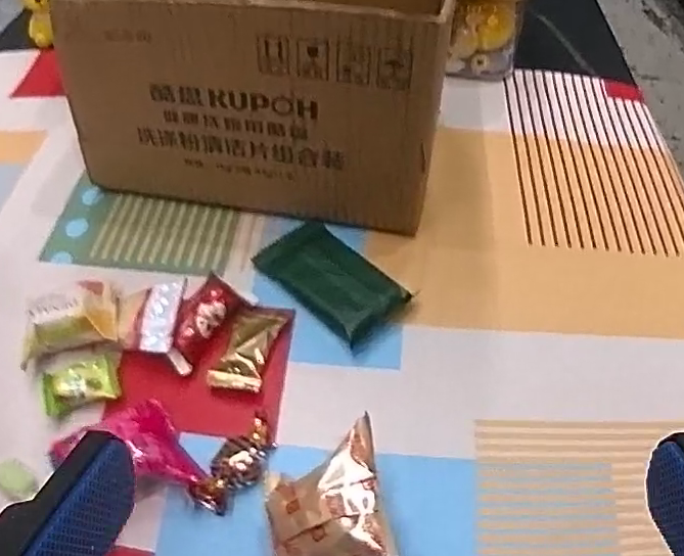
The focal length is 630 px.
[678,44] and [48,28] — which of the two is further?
[678,44]

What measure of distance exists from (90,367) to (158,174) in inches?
5.47

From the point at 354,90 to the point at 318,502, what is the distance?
205 millimetres

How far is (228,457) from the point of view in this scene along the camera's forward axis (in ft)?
0.952

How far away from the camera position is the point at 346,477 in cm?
25.0

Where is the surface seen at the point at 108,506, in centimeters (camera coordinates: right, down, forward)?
(-4.2, 4.1, 10.3)

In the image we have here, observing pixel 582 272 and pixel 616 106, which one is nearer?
pixel 582 272

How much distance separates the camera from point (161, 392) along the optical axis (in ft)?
1.086

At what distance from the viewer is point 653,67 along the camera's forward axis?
1.286 meters

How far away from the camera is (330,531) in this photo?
23.8 centimetres

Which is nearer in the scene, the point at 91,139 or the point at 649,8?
the point at 91,139

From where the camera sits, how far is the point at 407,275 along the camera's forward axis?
0.383m

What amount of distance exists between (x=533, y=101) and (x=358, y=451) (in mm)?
366

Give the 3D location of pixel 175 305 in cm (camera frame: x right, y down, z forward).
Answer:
(-9.1, 1.5, 33.8)

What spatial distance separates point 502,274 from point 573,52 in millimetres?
311

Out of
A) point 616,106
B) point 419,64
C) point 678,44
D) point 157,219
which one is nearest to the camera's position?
point 419,64

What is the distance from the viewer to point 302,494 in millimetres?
254

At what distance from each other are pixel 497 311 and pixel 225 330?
0.159 m

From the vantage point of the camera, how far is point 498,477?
298mm

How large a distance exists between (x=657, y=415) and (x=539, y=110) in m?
0.283

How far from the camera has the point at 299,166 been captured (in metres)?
0.372

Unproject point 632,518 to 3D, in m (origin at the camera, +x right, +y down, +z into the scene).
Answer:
(0.144, 0.124, 0.279)

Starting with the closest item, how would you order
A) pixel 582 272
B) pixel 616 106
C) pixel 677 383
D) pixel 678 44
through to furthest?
pixel 677 383 < pixel 582 272 < pixel 616 106 < pixel 678 44
